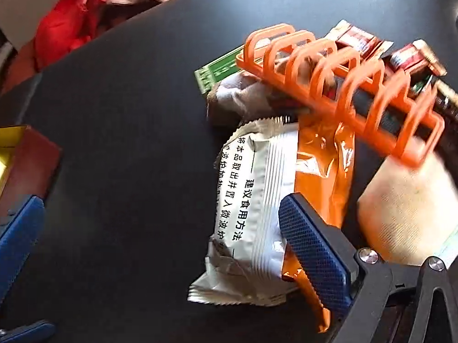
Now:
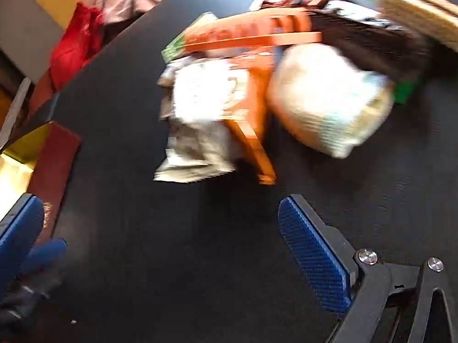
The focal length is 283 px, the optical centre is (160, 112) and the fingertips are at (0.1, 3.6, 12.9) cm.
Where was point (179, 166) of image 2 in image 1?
[221, 291]
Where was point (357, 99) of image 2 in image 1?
out of view
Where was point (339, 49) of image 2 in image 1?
[446, 161]
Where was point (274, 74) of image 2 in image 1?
[373, 180]
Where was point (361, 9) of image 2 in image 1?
out of view
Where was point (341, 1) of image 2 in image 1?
[441, 81]
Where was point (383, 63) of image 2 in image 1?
out of view
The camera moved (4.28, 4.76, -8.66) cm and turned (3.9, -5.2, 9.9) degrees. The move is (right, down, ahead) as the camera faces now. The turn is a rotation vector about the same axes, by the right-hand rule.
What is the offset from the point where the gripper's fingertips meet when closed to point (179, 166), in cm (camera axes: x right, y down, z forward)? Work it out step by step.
Match in image 1: (221, 291)
Lens distortion: too large to triangulate
Depth by eye: about 19.5 cm
Right of the camera = (x - centre x) * depth / focal length = (179 - 160) * 19.5 / 283 = 1.3 cm
Down from the camera = (y - centre y) * depth / focal length = (166 - 112) * 19.5 / 283 = 3.7 cm
From the fingertips = (right, down, depth) - fingertips = (1.3, 3.7, 19.5) - (0.1, 3.6, 12.9) = (1.2, 0.1, 6.6) cm
Is that point where the fingertips would close? no
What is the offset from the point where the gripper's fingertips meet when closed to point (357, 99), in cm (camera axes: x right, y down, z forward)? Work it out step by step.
Match in image 1: out of view, so can't triangulate
Depth by eye: about 13.6 cm
Right of the camera: about 11.5 cm
Down from the camera: about -0.8 cm
From the fingertips = (right, down, depth) - fingertips = (11.5, -0.8, 13.6) - (0.1, 3.6, 12.9) = (11.4, -4.4, 0.7) cm
Is that point where the fingertips would close? no
